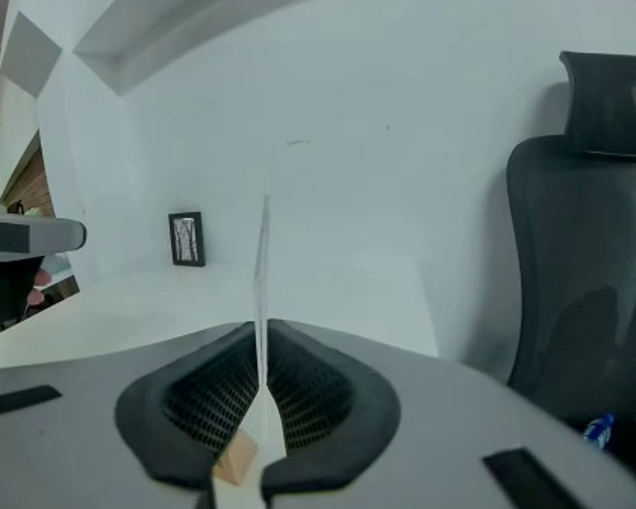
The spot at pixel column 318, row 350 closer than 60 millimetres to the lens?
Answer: Nope
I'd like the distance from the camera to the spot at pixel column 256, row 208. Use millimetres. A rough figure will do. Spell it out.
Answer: Five hundred two millimetres
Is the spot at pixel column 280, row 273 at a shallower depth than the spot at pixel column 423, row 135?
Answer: Nope
